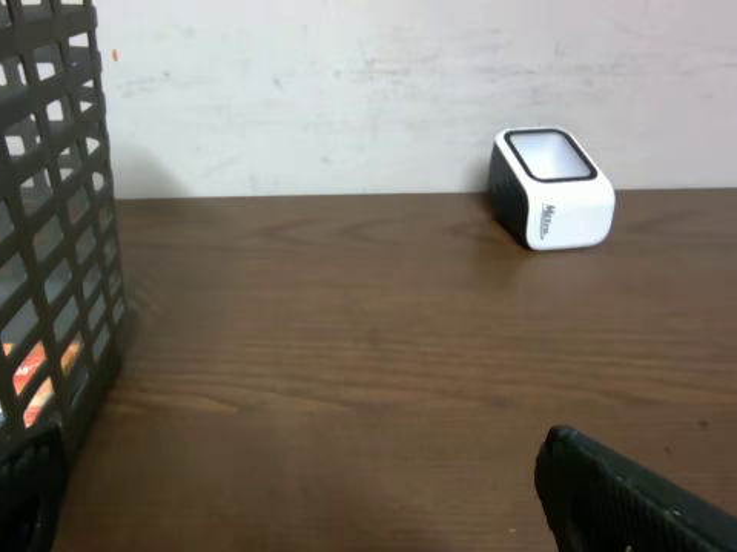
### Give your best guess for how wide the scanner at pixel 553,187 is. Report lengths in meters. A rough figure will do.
0.12 metres

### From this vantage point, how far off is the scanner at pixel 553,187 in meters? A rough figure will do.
0.46 metres

